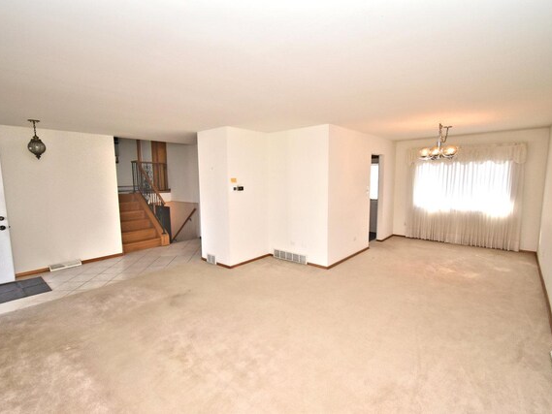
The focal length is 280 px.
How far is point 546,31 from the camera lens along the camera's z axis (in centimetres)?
168

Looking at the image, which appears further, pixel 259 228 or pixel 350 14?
pixel 259 228

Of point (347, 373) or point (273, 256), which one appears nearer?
point (347, 373)

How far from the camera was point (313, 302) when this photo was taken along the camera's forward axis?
11.5 ft

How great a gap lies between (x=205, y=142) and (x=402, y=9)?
13.2 feet

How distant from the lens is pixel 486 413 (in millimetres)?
1867

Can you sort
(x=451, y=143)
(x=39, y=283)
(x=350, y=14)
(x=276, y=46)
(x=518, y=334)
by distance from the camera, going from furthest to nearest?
(x=451, y=143) > (x=39, y=283) > (x=518, y=334) > (x=276, y=46) > (x=350, y=14)

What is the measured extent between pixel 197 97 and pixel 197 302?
2.47 m

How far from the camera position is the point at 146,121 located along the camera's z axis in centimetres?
406

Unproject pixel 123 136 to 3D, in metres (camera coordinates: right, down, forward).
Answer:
(-3.05, -1.41, 5.42)

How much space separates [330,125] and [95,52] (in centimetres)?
342

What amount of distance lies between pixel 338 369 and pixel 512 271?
3992 mm

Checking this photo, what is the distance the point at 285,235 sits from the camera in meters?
5.30

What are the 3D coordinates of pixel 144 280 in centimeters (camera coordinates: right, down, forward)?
(-207, 116, 426)

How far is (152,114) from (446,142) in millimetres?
6107

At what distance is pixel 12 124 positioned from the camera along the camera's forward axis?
164 inches

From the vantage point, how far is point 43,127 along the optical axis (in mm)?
4440

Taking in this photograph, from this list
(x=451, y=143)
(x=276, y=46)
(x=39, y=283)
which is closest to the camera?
(x=276, y=46)

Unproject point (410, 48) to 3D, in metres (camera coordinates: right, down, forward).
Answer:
(0.91, -1.07, 1.88)

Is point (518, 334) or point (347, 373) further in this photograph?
point (518, 334)

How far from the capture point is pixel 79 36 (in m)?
1.62

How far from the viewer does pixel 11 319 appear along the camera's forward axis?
3.09 meters

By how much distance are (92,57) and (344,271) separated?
13.8 ft
